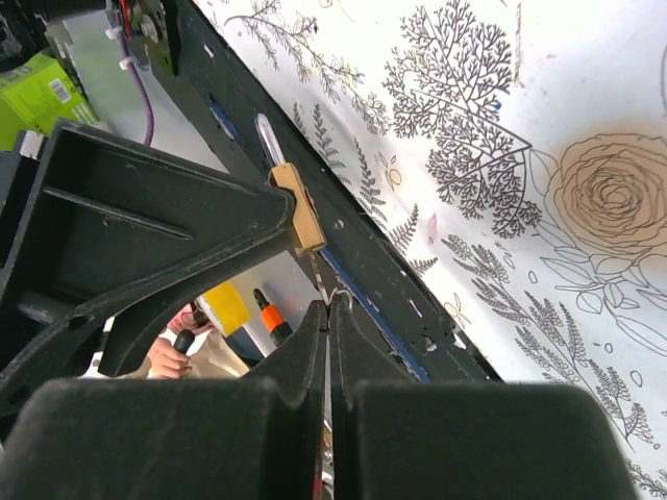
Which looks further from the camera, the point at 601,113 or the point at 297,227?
the point at 297,227

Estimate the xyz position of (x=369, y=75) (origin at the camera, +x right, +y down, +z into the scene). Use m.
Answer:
(0.014, -0.072, 0.165)

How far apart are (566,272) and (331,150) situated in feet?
0.411

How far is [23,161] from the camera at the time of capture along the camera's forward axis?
14.0 cm

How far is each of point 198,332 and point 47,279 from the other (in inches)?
35.91

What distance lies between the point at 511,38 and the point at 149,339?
19.1 centimetres

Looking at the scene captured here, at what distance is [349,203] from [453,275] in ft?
0.252

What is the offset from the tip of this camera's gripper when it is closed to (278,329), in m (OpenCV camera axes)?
(-0.061, 0.065, 0.312)

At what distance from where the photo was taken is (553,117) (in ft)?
0.382

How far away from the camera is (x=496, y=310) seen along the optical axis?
18.0cm

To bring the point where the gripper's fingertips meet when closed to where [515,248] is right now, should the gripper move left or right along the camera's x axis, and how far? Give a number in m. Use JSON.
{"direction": "right", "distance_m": 0.069}

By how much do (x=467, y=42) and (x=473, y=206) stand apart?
0.059 m

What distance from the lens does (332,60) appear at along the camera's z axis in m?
0.177

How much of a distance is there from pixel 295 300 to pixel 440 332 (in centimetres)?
19.7

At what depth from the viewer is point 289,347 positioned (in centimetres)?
9.8

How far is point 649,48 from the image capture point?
92 millimetres

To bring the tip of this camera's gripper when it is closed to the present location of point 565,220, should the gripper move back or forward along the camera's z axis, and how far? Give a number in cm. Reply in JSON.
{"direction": "back", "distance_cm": 1.8}

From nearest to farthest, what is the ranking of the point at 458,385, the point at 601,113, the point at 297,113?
the point at 458,385, the point at 601,113, the point at 297,113

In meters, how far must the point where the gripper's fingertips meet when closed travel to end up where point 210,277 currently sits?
0.064

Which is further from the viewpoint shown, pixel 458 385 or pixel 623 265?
pixel 623 265

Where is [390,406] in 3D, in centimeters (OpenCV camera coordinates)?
(0.5, 1.2, 3.3)

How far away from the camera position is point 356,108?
18.1 cm

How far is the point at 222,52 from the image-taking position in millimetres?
262

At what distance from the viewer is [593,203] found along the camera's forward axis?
121 mm

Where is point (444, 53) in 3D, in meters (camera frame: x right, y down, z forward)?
(0.036, -0.066, 0.133)

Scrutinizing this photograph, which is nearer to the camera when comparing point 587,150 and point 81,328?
point 587,150

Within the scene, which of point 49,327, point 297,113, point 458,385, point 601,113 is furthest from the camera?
point 297,113
